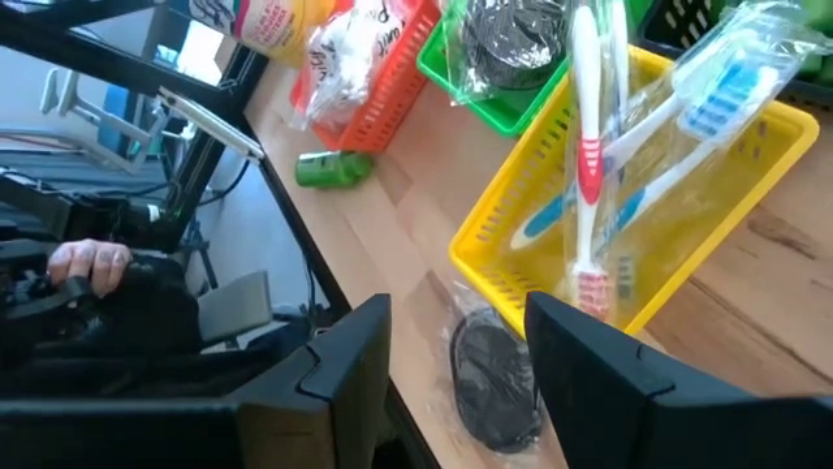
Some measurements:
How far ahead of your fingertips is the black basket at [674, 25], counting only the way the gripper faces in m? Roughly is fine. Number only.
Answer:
0.15
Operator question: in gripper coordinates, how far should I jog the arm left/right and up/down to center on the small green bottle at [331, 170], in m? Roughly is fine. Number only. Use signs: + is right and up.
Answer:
[-0.10, -0.03]
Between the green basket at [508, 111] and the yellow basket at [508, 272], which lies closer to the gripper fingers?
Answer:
yellow basket
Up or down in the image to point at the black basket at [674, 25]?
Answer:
up
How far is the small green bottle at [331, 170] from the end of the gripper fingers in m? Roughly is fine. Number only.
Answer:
0.34
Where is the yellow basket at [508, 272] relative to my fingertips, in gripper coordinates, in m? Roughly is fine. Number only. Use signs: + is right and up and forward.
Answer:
[0.04, -0.06, 0.15]
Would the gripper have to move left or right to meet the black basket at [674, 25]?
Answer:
right
